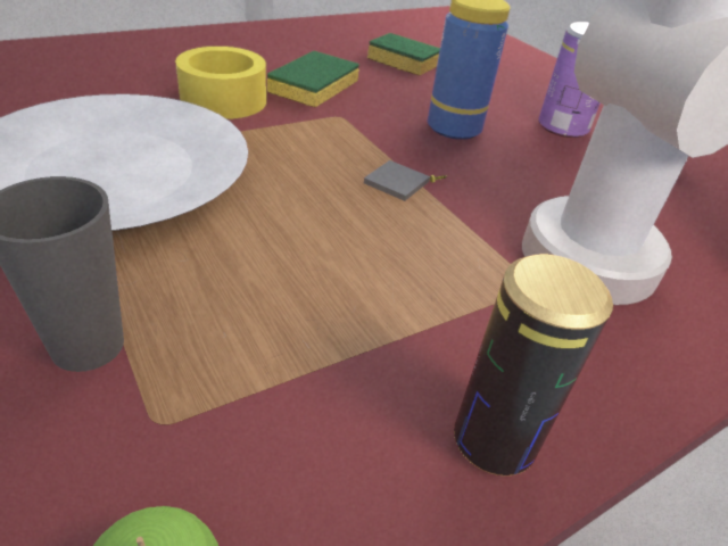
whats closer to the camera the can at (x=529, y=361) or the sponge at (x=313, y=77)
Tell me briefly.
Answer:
The nearer one is the can.
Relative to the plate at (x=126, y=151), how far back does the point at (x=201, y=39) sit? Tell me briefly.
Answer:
28.2 cm more distance.
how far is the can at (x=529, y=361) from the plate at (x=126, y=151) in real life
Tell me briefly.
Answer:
They're about 47.4 cm apart.
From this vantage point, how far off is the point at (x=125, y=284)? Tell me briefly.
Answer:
44.0 cm from the camera.
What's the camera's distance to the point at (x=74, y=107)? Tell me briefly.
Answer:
It's 61.8 cm away.
